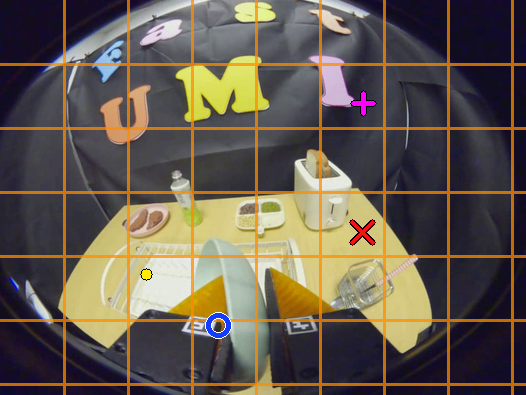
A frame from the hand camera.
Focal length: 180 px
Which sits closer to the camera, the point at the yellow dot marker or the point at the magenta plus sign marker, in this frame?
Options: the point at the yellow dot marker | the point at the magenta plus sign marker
the point at the yellow dot marker

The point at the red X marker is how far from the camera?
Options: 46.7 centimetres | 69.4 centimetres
46.7 centimetres

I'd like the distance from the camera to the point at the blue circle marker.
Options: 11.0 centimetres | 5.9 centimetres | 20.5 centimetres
5.9 centimetres

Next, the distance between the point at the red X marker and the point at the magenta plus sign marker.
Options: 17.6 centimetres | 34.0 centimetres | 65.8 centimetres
65.8 centimetres

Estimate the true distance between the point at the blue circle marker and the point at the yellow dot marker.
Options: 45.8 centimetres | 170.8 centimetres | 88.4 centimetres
45.8 centimetres

